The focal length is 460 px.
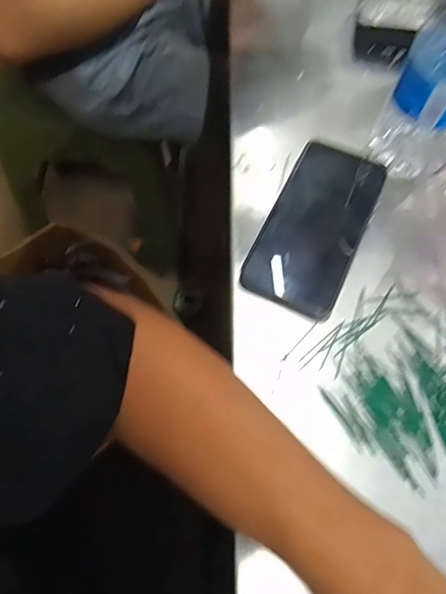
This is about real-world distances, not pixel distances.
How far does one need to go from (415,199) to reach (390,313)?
0.10 m

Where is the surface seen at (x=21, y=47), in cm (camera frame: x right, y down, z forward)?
(-21.3, -26.3, 47.9)

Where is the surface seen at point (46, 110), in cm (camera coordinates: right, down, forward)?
(-31.2, -33.0, 80.6)

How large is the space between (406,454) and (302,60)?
1.301ft

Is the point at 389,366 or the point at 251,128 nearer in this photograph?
the point at 389,366

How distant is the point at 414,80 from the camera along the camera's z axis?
0.35 meters

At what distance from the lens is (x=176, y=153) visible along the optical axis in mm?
1181

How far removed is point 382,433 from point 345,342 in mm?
69

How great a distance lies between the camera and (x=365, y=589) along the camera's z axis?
0.23 meters

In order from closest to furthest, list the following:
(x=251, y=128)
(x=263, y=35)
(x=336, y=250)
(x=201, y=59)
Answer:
(x=336, y=250)
(x=251, y=128)
(x=263, y=35)
(x=201, y=59)

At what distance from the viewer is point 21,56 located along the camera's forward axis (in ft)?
1.61

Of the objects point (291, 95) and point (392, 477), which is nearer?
point (392, 477)

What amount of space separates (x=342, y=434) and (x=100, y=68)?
62.6 centimetres

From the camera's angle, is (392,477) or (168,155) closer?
(392,477)

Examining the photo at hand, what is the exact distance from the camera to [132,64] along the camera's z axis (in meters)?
0.69

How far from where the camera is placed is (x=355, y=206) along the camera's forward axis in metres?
0.39

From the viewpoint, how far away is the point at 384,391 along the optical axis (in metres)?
0.34

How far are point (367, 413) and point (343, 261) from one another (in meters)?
0.12

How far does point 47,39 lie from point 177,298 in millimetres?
679

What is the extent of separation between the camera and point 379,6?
19.79 inches

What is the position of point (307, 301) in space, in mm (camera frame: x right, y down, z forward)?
(67, 4, 363)

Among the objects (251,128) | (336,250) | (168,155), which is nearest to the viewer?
(336,250)

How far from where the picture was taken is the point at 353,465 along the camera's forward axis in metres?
0.32
